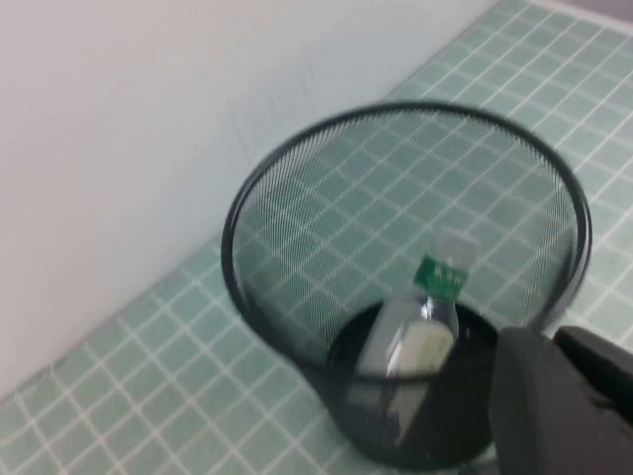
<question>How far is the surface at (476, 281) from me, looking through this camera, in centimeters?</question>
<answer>The camera is 60.3 cm from the surface at (476, 281).</answer>
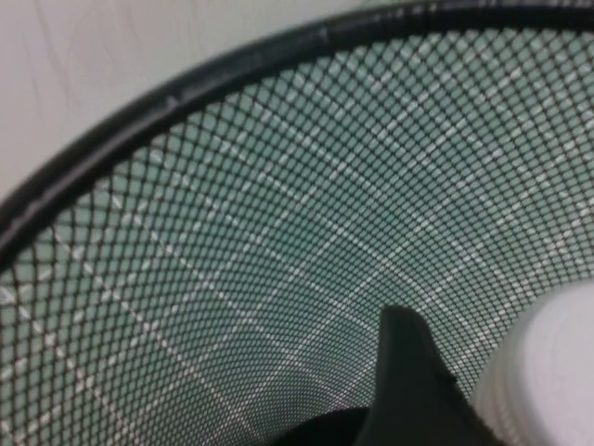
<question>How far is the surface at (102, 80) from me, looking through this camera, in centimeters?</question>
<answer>The camera is 31.3 cm from the surface at (102, 80).</answer>
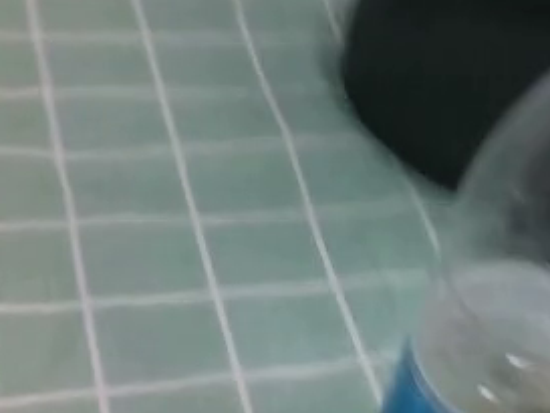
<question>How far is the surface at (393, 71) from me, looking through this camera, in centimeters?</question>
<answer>The camera is 51.9 cm from the surface at (393, 71).</answer>
